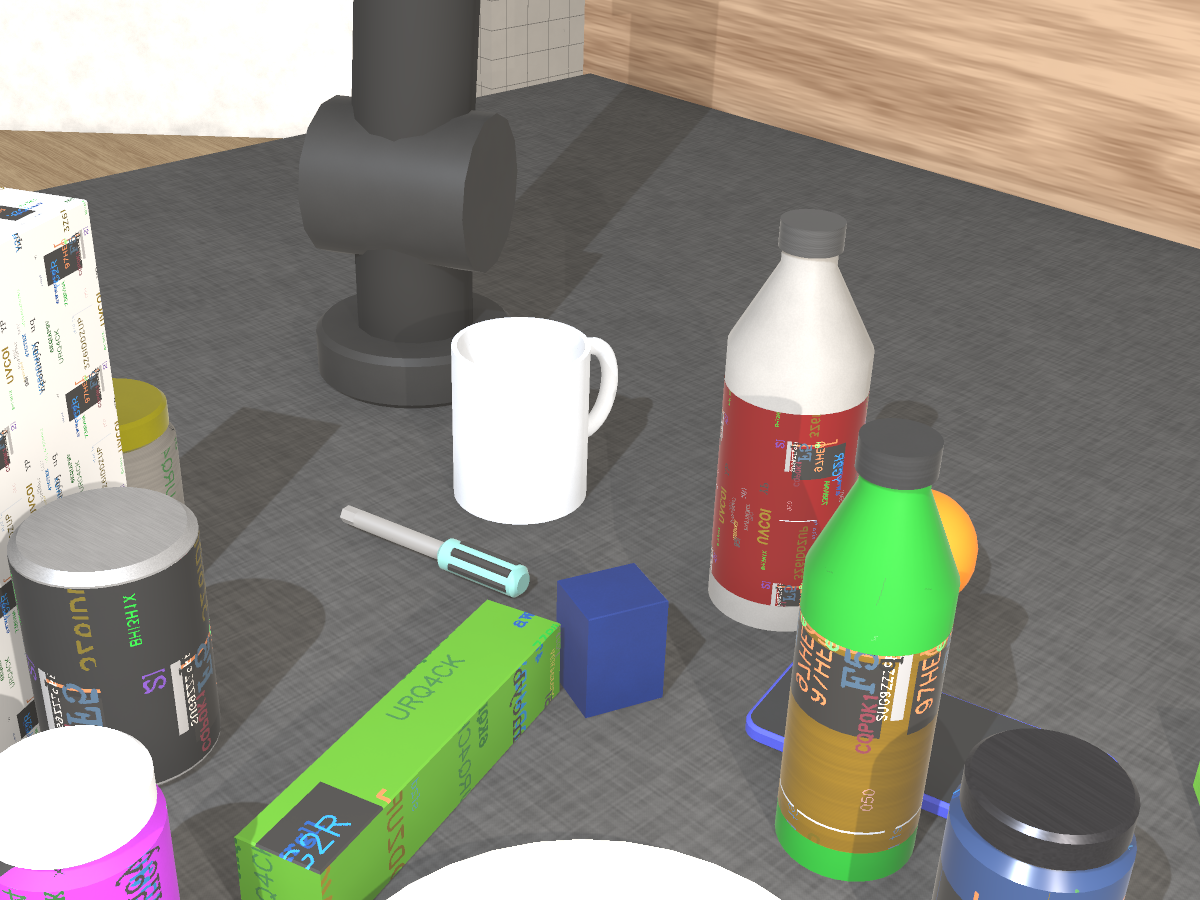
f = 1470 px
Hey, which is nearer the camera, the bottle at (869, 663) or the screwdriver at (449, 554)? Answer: The bottle.
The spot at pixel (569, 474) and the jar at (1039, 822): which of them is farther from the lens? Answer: The spot at pixel (569, 474) is more distant.
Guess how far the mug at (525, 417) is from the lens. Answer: 79cm from the camera.
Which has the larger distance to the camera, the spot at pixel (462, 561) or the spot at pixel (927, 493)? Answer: The spot at pixel (462, 561), it's more distant.
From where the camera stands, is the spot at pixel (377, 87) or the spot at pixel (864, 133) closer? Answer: the spot at pixel (377, 87)
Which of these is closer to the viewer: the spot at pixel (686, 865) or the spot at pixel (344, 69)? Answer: The spot at pixel (686, 865).
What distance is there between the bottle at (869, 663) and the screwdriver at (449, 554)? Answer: Just about 29cm.
